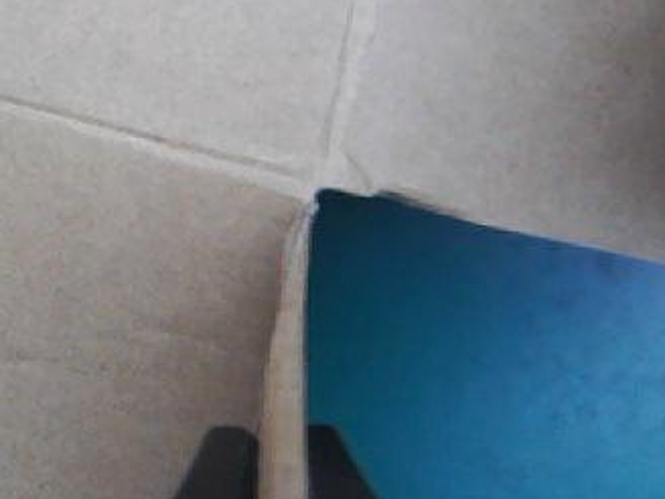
Is it more than 40 centimetres from the camera to point 222,262?
Answer: nope
Estimate how far from the lens point 169,65 is. Answer in a sentence.
Answer: The depth at point 169,65 is 17.5 centimetres.
camera to point 319,493 distance pls
Answer in a sentence.
Answer: Point 319,493 sits 10.0 centimetres from the camera.
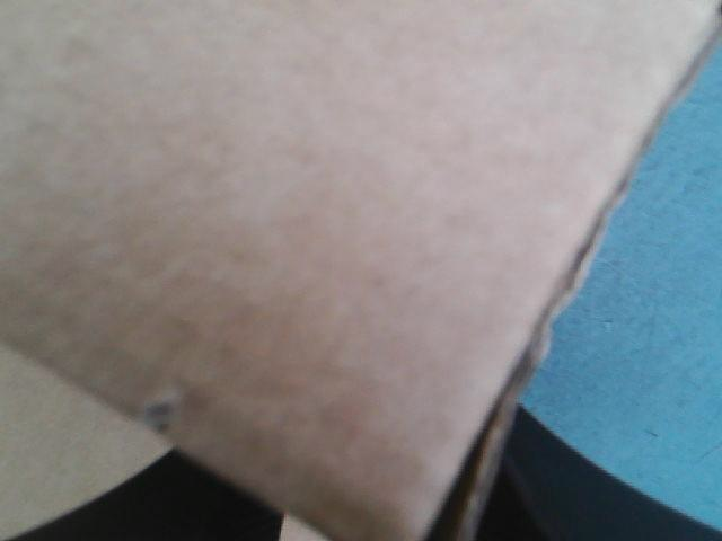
Is it more than 43 centimetres from the camera to point 650,189?
Answer: nope
Estimate how far from the lens point 683,165 is. Answer in a sentence.
Answer: The depth at point 683,165 is 23.4 centimetres.
camera to point 679,157 distance pls
Answer in a sentence.
Answer: Point 679,157 sits 23.4 centimetres from the camera.
